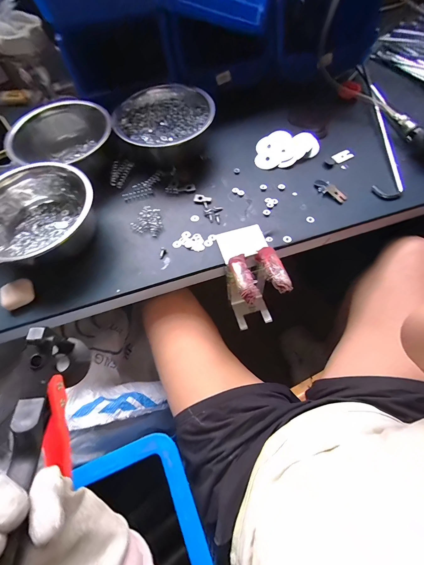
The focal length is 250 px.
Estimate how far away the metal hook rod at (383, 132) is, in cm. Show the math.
Edge pixels: (365, 65), (381, 199)
True span ≈ 27.2 cm
Apparent span = √((381 − 365)² + (199 − 65)²) = 135 px
Distance from the camera = focal length × true span ÷ apparent span = 250 × 27.2 ÷ 135 = 50.4 cm
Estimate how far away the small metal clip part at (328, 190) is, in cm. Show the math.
Edge pixels: (314, 182), (346, 199)
True span ≈ 6.7 cm
Apparent span = √((346 − 314)² + (199 − 182)²) = 36 px
Distance from the camera = focal length × true span ÷ apparent span = 250 × 6.7 ÷ 36 = 46.5 cm
